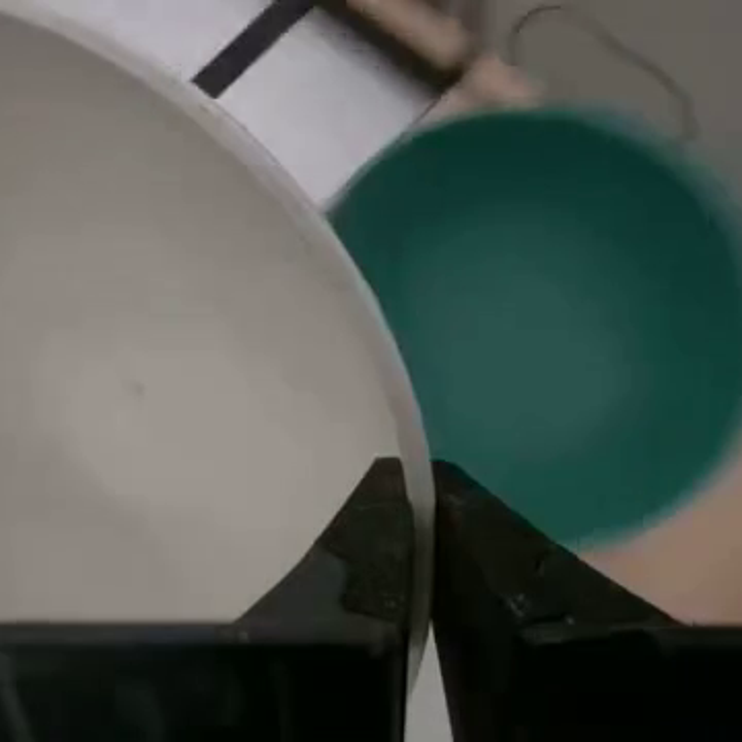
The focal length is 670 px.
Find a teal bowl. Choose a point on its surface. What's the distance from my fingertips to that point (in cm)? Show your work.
Where the fingertips would meet: pixel (415, 487), depth ≈ 10.9 cm
Teal bowl: pixel (549, 246), depth ≈ 27.8 cm
Ahead = object depth - fingertip depth = 27.8 - 10.9 = 16.9 cm
Right of the fingertips ≈ 7.2 cm
Down from the fingertips ≈ -7.2 cm
Distance = √(ahead² + right² + down²) = √(16.9² + 7.2² + (-7.2)²) = 19.7 cm
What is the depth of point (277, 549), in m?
0.14
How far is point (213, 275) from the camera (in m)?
0.12
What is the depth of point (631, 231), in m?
0.26
